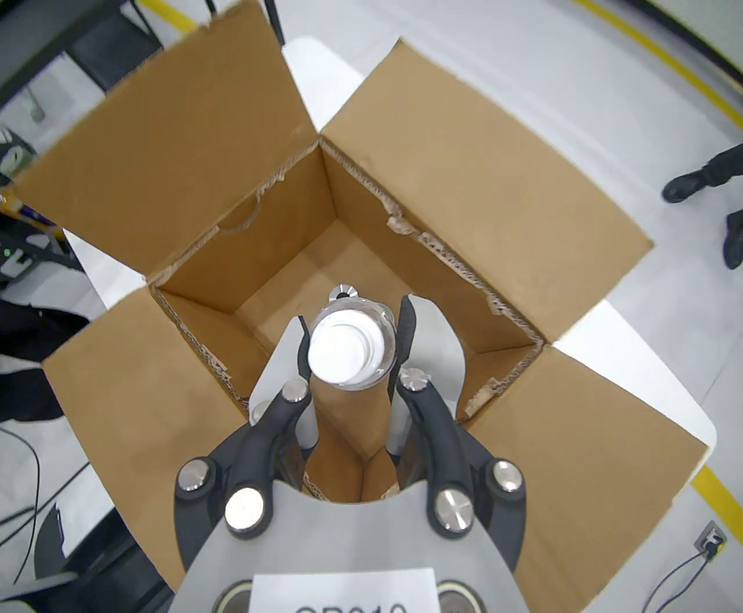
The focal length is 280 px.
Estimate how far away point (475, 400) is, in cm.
24.8
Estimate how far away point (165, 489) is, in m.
0.216
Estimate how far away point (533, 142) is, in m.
0.245
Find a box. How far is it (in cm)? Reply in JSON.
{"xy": [406, 191], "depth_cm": 26.8}
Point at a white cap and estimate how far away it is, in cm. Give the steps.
Position in the image: (348, 349)
Opposite edges: (346, 309), (346, 384)
Size in pixels = 384 - 309 = 75 px
Actual size ≈ 2.4 cm
Distance = focal length × actual size / size in pixels = 280 × 2.4 / 75 = 9.0 cm
